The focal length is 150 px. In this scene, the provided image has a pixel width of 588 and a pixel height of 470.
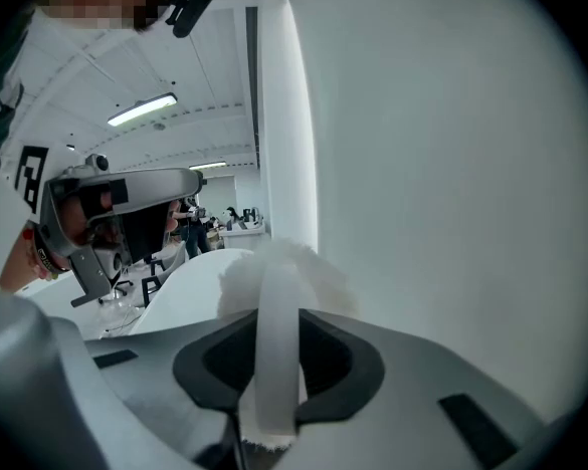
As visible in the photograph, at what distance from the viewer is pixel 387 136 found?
193mm

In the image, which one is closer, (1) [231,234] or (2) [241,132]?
(1) [231,234]

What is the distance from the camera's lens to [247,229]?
1.497 metres

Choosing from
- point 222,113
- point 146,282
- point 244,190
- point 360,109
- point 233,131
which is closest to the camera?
point 360,109

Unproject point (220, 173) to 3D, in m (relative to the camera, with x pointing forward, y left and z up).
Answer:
(4.386, 2.365, 2.007)

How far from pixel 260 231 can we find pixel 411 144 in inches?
56.77

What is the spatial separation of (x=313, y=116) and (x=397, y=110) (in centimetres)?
40.3

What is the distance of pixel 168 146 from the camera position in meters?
2.462

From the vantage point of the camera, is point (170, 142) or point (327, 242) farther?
point (170, 142)

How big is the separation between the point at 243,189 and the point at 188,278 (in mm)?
4235

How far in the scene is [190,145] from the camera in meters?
2.723

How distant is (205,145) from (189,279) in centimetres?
345.0

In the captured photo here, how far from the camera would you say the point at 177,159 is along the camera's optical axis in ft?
10.216

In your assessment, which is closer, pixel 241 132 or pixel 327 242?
pixel 327 242

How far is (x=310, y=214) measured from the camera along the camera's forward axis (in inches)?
22.66

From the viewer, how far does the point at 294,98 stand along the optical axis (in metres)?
0.478

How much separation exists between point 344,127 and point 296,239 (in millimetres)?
407

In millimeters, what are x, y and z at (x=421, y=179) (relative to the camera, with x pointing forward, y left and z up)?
(160, -166, 70)

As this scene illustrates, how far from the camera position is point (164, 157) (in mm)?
2910

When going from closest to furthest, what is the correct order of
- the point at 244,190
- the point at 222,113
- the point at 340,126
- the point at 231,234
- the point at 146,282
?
the point at 340,126 < the point at 146,282 < the point at 231,234 < the point at 222,113 < the point at 244,190

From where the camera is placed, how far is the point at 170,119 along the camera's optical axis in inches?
66.03

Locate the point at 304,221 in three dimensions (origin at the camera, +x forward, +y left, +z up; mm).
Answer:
(578, -39, 52)

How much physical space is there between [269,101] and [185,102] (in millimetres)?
2288
